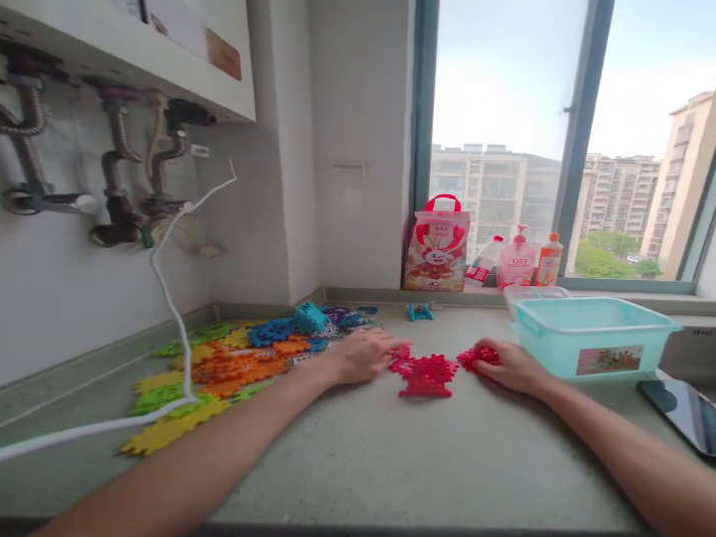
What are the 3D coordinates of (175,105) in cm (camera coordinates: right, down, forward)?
(-25.8, -31.8, 53.9)

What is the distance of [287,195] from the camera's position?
0.699 meters

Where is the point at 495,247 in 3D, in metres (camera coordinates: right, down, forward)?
(0.409, -0.081, 0.865)

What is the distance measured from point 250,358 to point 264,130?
54.4 cm

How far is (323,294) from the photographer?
0.931 meters

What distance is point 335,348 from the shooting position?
20.46 inches

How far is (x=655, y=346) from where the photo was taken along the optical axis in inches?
15.95

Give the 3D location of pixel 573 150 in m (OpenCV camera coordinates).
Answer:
(0.580, -0.433, 0.720)

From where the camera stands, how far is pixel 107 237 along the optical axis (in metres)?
0.576

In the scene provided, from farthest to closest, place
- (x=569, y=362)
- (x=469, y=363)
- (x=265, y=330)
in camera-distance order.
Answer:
(x=265, y=330) → (x=469, y=363) → (x=569, y=362)

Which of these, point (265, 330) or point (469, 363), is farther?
point (265, 330)

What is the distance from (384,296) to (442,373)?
0.446m

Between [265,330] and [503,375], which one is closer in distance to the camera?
[503,375]

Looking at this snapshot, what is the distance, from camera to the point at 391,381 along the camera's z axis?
0.492 meters

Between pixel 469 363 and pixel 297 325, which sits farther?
pixel 297 325

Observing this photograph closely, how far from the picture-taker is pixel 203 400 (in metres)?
0.483

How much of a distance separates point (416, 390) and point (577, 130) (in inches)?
36.01

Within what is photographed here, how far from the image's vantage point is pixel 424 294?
0.847 meters

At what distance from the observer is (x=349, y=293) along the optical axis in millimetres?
921

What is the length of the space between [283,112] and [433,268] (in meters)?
0.544

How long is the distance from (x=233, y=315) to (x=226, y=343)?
0.177 metres

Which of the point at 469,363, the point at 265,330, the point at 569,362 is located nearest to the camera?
the point at 569,362

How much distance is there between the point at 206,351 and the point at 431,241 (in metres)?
0.537
